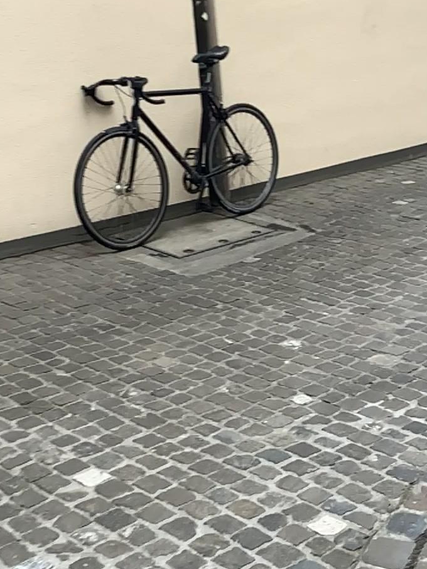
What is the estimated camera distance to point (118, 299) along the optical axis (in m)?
4.87

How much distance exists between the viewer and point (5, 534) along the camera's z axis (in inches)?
112

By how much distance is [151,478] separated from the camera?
123 inches

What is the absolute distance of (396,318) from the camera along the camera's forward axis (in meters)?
4.52

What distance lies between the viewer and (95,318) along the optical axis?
182 inches

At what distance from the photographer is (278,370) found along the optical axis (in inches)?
156

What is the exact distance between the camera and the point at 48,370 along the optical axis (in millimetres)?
4027

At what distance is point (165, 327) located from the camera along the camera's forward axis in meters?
4.49

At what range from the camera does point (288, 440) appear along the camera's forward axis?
3356 mm
